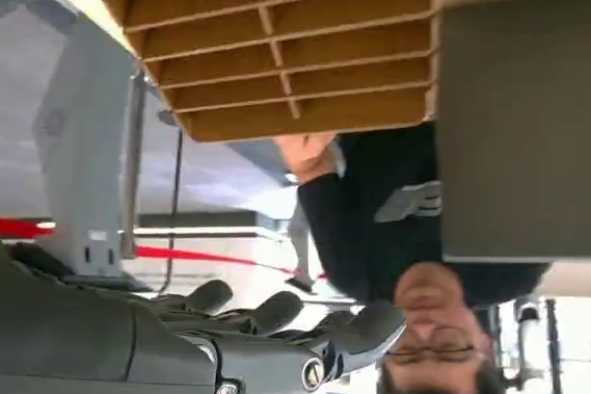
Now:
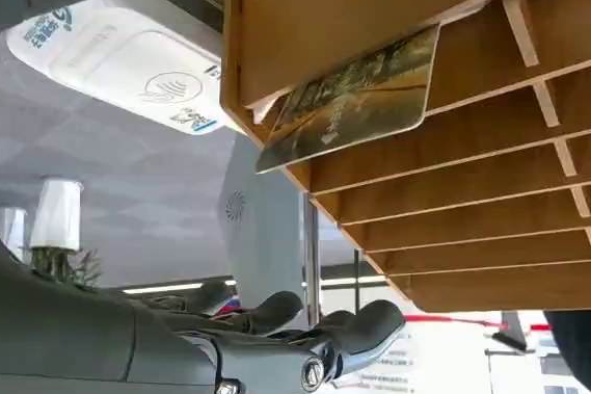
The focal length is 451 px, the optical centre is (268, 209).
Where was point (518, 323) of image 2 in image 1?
[307, 269]
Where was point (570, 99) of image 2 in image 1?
out of view
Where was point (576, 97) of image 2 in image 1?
out of view
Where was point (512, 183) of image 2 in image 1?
[243, 34]
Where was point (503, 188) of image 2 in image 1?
[238, 37]
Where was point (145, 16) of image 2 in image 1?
out of view
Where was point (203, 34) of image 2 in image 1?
out of view
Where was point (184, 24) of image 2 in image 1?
out of view
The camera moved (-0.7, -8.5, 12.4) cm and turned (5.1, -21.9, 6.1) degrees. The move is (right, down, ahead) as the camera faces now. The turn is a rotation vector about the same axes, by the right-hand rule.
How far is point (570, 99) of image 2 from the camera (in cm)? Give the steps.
Same point in image 1: out of view, so can't triangulate
Depth by eye ≈ 14.7 cm
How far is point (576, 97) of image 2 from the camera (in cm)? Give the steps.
Same point in image 1: out of view, so can't triangulate
Depth by eye ≈ 14.5 cm
